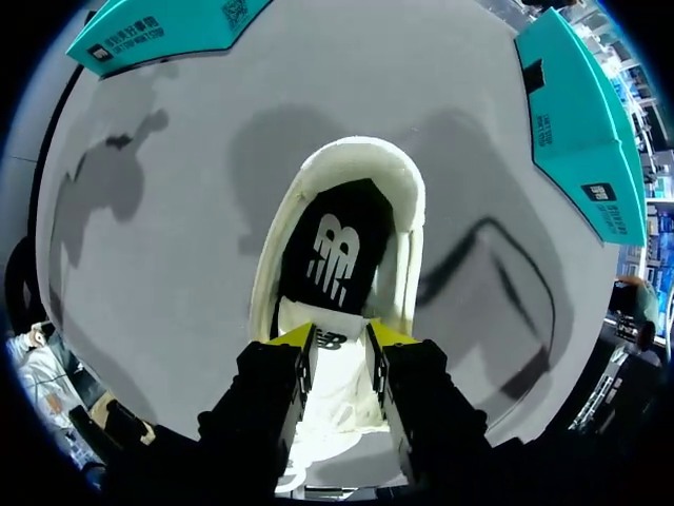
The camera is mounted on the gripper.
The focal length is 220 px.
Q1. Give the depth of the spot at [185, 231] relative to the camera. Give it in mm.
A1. It's roughly 174 mm from the lens.

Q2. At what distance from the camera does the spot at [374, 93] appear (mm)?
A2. About 178 mm from the camera.

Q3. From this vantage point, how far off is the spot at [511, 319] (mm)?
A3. It's 207 mm away.

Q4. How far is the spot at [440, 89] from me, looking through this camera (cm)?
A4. Roughly 18 cm.

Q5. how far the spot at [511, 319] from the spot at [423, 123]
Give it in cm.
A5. Close to 25 cm.

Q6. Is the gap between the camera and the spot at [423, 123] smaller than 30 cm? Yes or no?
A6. yes

